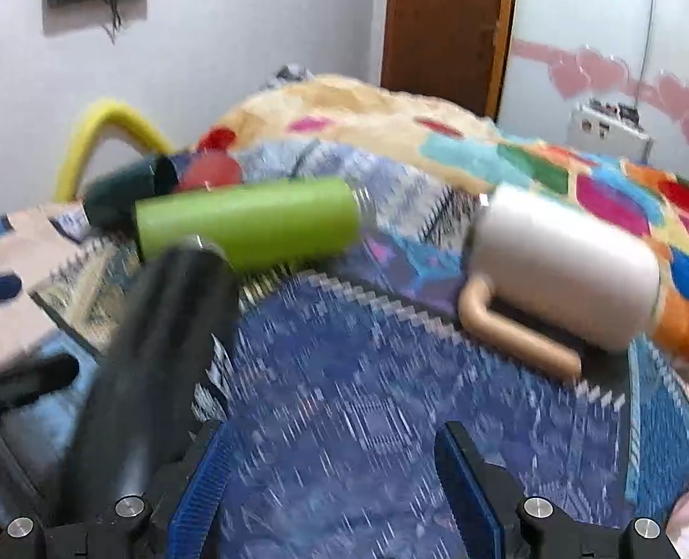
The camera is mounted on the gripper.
[request] Camera-to-white mug at (567, 273) range? In inches, please. Return JSON.
[reply] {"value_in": 9.0}
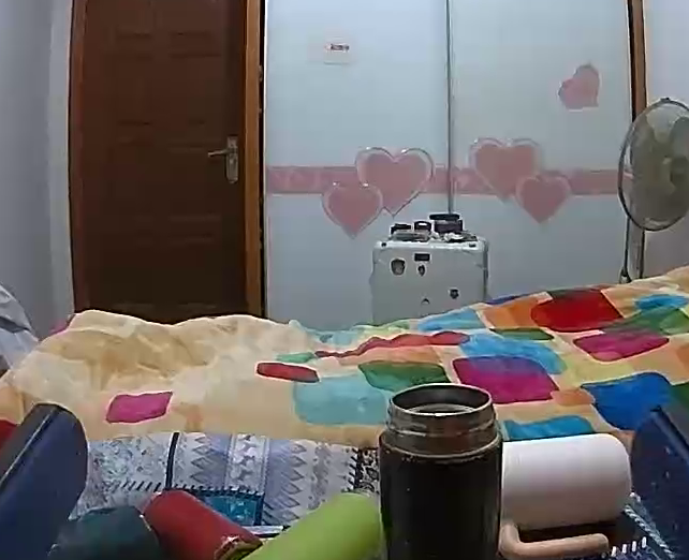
[request] Camera-to-red cup at (200, 529) range? In inches, please. Return JSON.
[reply] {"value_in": 19.1}
